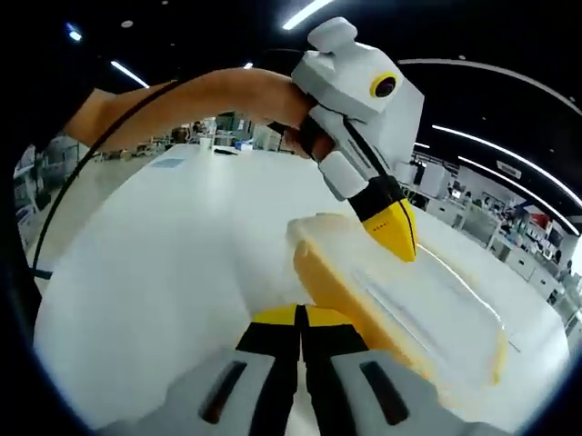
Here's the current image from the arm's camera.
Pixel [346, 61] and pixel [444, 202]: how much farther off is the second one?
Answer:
~1.718 m
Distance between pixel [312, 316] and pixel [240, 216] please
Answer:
~0.270 m
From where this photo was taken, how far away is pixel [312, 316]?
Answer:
~0.094 m
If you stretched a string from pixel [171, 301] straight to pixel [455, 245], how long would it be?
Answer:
~0.711 m
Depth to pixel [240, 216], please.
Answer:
~0.332 m
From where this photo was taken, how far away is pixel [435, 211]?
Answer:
~1.874 m
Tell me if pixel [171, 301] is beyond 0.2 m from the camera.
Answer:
No
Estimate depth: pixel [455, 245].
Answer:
~0.478 m
